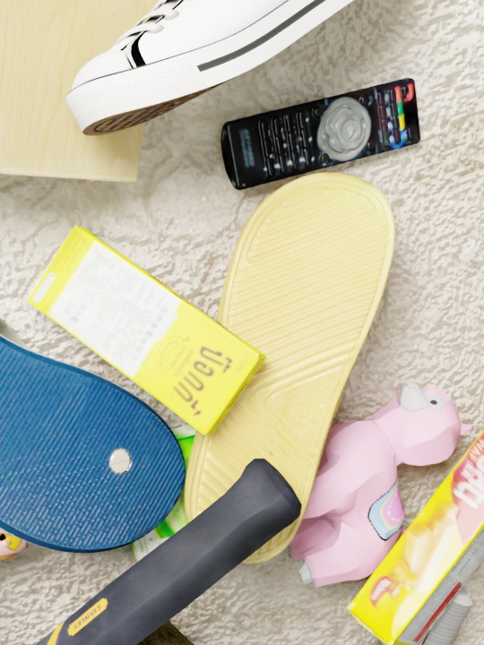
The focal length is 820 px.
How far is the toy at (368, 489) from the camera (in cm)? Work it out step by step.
Edge pixels: (431, 386), (304, 583)
True span across the line of sight ≈ 17.3 cm
Apparent span = √((431 − 304)² + (583 − 386)²) = 234 px
Depth = focal length × true span ÷ apparent span = 820 × 17.3 ÷ 234 = 60.6 cm
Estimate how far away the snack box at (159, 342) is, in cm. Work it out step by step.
Edge pixels: (49, 264), (238, 397)
True span across the line of sight ≈ 14.7 cm
Apparent span = √((238 − 49)² + (397 − 264)²) = 231 px
Depth = focal length × true span ÷ apparent span = 820 × 14.7 ÷ 231 = 52.2 cm
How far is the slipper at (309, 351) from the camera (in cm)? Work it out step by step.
Edge pixels: (290, 181), (201, 514)
True span across the line of sight ≈ 23.3 cm
Apparent span = √((290 − 201)² + (514 − 181)²) = 345 px
Depth = focal length × true span ÷ apparent span = 820 × 23.3 ÷ 345 = 55.4 cm
